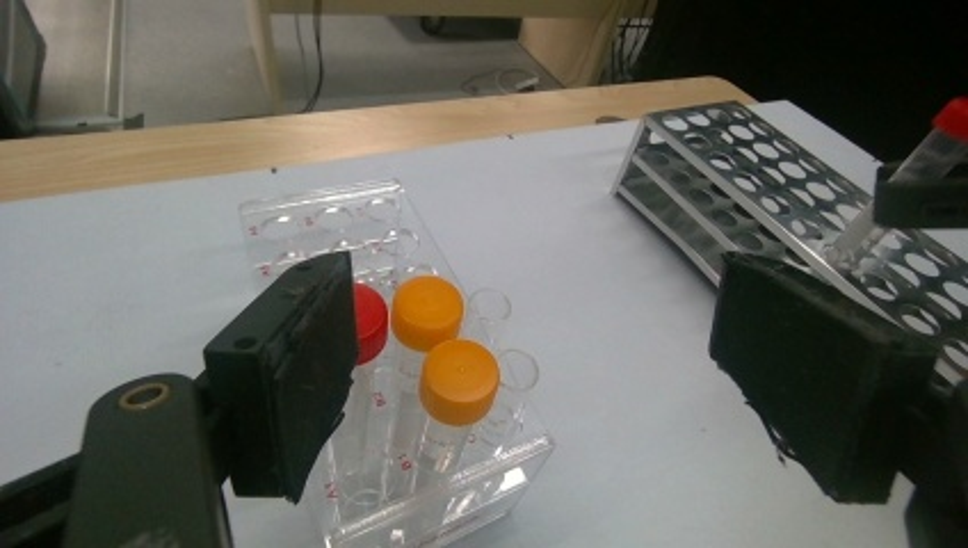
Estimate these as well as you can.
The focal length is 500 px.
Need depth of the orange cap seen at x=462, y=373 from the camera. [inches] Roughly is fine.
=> 5 inches.
